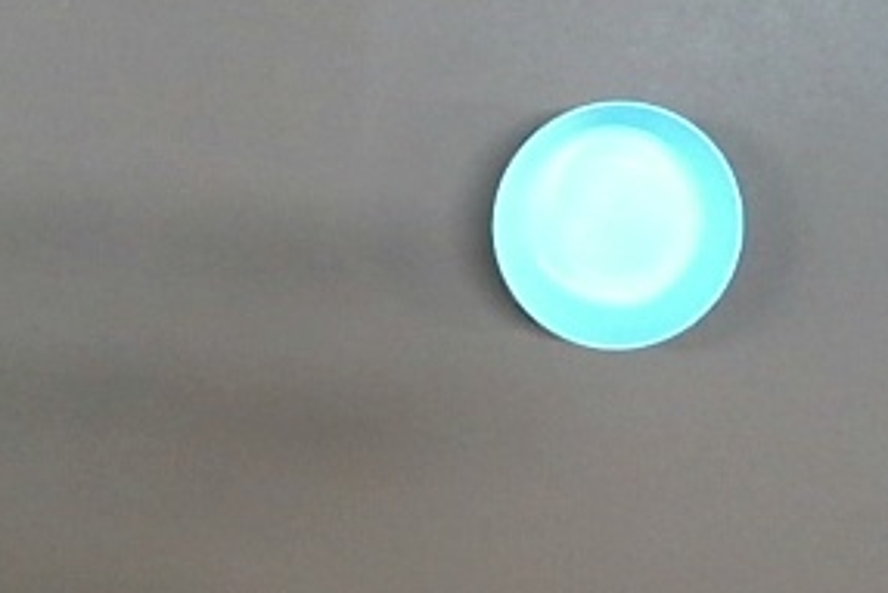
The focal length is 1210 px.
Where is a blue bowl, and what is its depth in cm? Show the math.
Location: (622, 228)
Endpoints: (492, 225), (746, 225)
Span in pixels = 746 − 492 = 254 px
Physical span ≈ 12.3 cm
Depth = focal length × physical span / span in pixels = 1210 × 12.3 / 254 = 58.6 cm
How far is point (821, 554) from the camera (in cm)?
63.9
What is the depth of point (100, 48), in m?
0.613
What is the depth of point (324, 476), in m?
0.643
